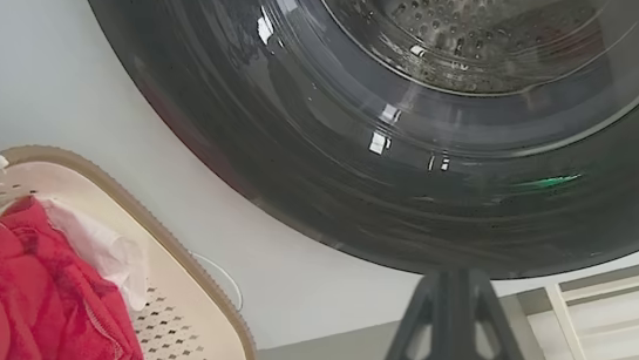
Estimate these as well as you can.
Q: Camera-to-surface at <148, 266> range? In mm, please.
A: 517 mm
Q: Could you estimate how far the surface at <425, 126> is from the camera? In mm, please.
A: 459 mm
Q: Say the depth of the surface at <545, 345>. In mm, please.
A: 1649 mm
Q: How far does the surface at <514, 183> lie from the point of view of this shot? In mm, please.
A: 441 mm
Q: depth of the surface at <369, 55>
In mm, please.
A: 451 mm
